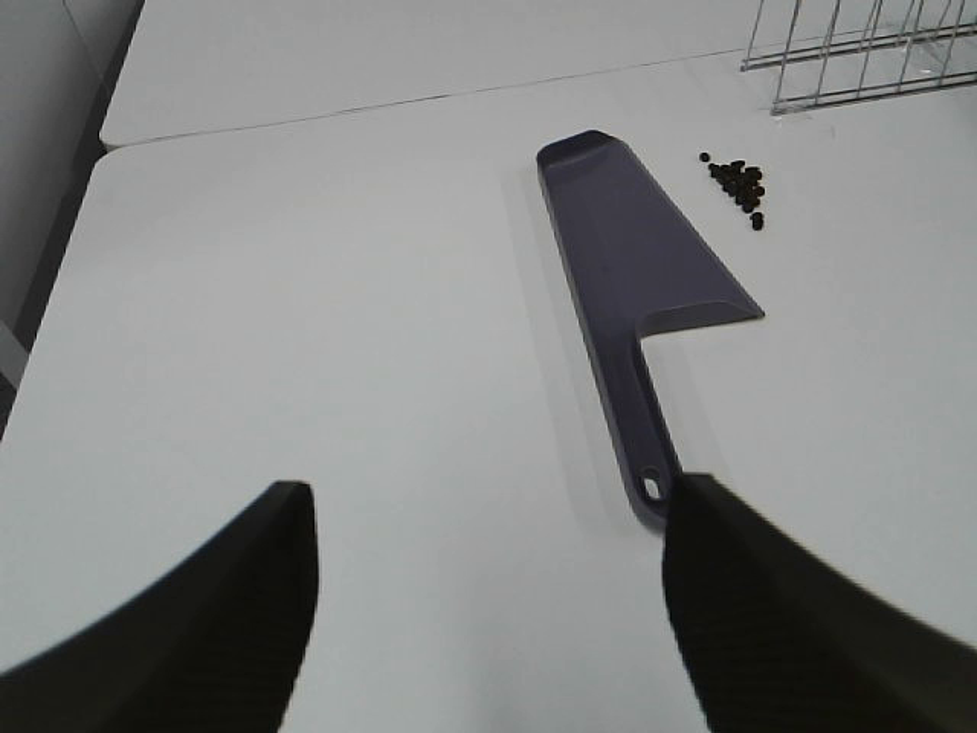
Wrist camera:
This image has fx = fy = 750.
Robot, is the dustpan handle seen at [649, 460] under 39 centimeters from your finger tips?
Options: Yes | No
Yes
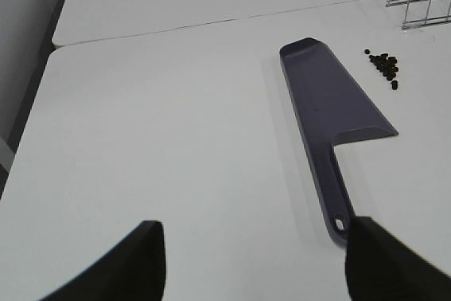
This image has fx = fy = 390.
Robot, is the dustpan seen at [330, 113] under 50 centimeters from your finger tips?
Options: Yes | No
Yes
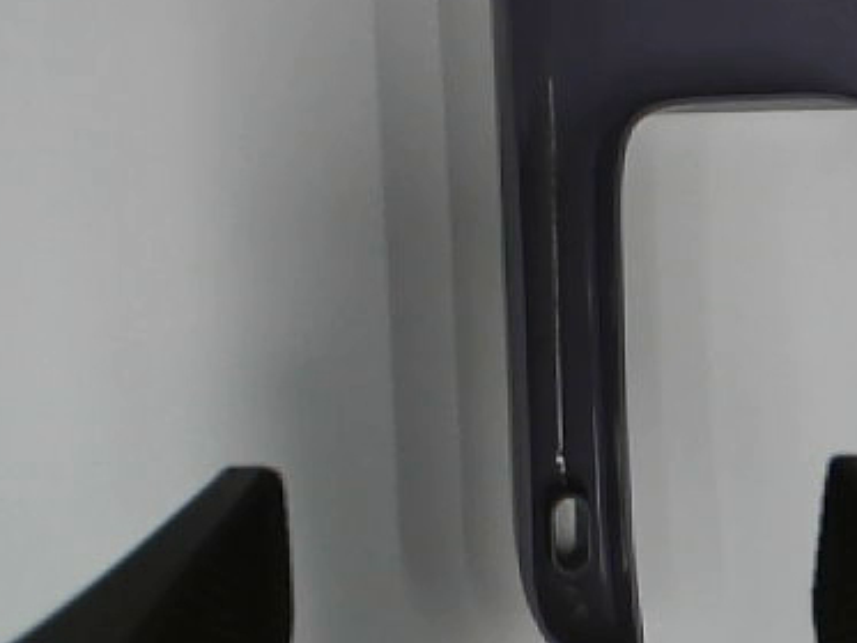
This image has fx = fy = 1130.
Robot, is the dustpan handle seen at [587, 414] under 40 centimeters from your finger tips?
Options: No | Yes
Yes
